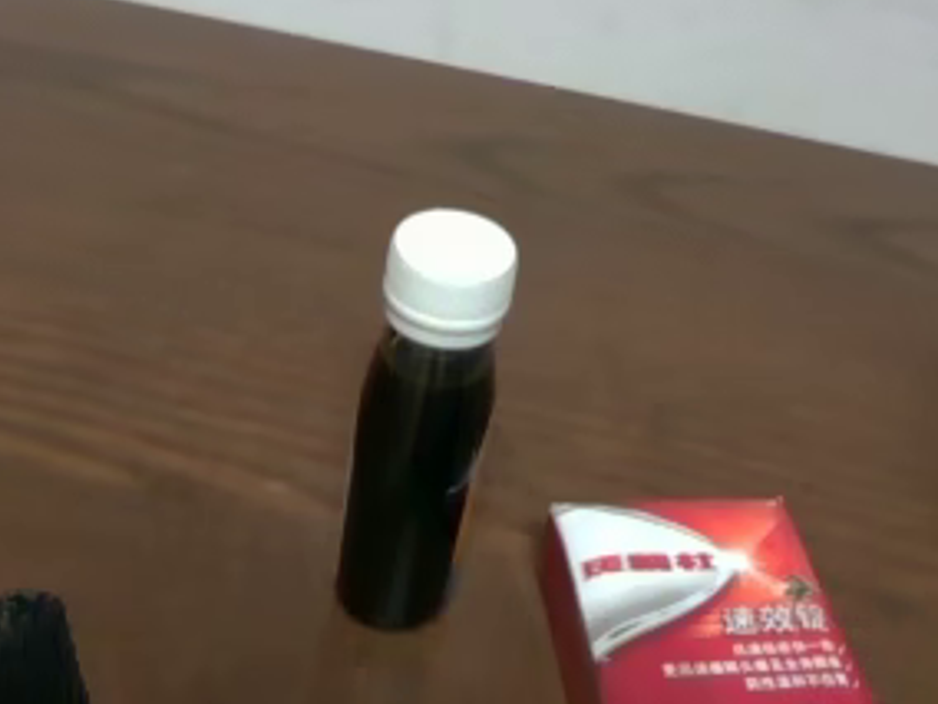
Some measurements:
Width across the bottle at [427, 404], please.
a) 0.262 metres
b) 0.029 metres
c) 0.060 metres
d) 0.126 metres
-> b
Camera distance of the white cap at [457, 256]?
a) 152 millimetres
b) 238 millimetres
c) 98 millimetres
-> b
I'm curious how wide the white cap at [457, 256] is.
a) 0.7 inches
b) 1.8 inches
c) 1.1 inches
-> c
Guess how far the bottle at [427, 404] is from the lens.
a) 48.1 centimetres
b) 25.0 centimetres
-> b
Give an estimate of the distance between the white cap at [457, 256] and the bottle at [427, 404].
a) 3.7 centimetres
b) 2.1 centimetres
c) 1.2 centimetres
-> a
